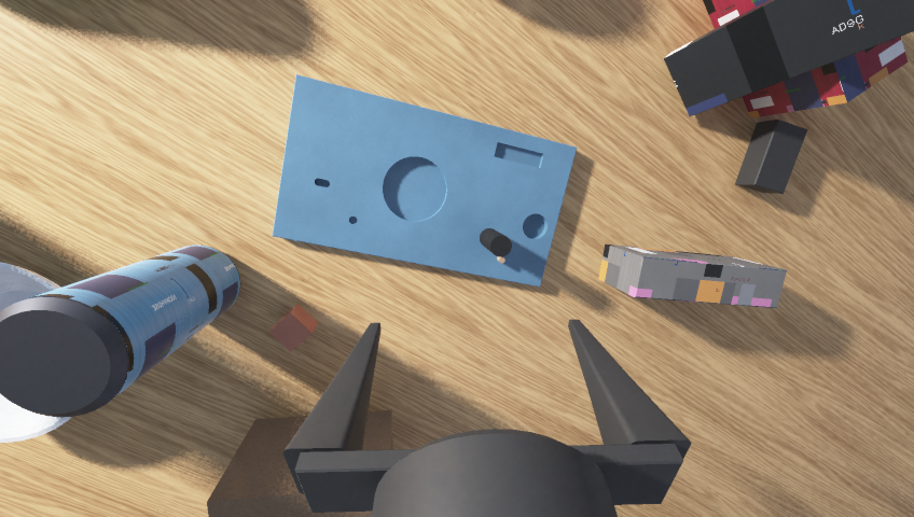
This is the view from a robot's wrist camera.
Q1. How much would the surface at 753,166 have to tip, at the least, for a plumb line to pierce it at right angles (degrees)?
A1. 89°.

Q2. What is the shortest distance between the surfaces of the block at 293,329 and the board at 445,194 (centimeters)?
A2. 5 centimetres.

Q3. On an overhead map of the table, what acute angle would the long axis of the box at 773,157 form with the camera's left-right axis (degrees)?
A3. 76°.

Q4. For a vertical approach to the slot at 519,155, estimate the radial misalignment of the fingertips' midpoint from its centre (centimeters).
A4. 10 centimetres.

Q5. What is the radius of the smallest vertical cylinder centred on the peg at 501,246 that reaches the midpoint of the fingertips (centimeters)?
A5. 4 centimetres.

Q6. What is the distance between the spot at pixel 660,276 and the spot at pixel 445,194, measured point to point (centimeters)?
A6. 16 centimetres.

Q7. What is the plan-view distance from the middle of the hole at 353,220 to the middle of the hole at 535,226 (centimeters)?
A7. 14 centimetres.

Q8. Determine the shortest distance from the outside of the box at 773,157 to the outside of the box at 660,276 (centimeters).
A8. 6 centimetres.

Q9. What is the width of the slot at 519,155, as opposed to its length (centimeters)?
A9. 1 centimetre.

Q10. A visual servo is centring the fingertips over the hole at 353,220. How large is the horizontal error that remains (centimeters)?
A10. 7 centimetres.

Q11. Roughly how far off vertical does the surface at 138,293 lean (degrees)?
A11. 0°.

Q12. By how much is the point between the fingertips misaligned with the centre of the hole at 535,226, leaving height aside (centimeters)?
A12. 8 centimetres.

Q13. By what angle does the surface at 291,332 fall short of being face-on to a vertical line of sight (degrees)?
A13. 0°.

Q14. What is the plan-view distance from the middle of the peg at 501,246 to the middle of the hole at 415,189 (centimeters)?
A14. 7 centimetres.

